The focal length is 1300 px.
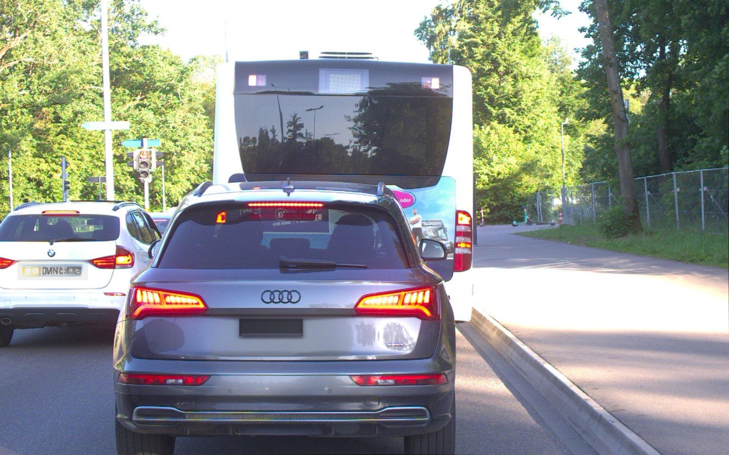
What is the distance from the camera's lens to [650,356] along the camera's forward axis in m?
11.3

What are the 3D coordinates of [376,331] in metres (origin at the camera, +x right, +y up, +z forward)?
(0.07, -0.55, 6.62)

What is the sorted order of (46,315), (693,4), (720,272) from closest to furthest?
(46,315), (720,272), (693,4)

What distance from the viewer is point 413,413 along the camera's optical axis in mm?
6505

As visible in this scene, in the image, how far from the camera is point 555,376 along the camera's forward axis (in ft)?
34.3

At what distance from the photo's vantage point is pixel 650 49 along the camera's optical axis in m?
48.2

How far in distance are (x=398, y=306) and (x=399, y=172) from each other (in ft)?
18.7

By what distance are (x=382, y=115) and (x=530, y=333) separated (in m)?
2.87

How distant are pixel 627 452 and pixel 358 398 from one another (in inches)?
74.0

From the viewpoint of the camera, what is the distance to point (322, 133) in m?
12.3

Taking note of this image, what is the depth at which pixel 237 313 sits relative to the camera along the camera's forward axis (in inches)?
259

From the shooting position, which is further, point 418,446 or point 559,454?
point 559,454

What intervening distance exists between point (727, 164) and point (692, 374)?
31.5 meters

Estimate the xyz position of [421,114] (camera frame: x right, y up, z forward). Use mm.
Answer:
(564, 1024, 12363)

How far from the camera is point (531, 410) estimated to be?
9708 mm

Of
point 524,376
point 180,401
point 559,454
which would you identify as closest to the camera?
point 180,401

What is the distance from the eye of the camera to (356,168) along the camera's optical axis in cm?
1235

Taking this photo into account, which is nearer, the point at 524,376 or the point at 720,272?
the point at 524,376

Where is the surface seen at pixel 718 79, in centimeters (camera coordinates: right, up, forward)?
(1119, 447, 4081)

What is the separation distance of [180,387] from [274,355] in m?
0.50

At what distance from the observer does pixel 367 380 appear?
6.51m

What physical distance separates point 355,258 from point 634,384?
3400 millimetres

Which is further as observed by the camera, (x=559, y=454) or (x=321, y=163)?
(x=321, y=163)
